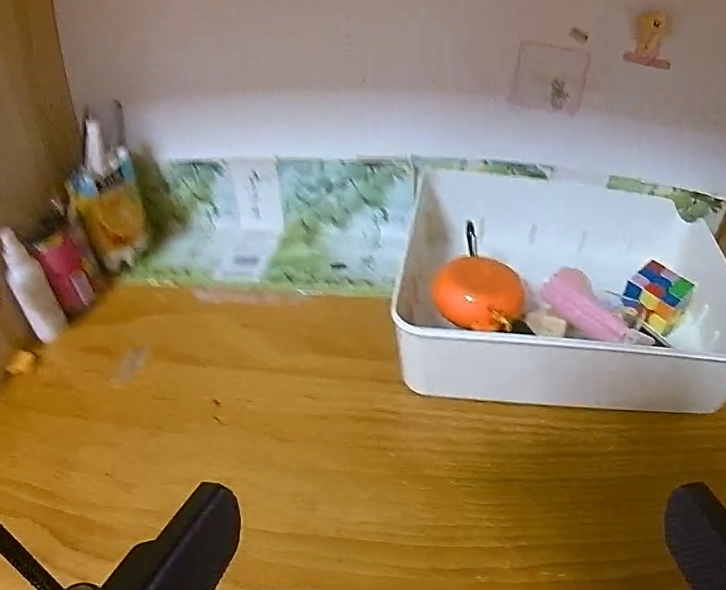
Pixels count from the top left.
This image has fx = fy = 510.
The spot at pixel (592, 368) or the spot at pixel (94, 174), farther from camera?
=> the spot at pixel (94, 174)
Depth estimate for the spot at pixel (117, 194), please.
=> approx. 20 in
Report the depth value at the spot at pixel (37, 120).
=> approx. 18 in
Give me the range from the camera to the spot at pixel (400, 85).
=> approx. 18 in
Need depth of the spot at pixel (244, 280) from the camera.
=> approx. 21 in
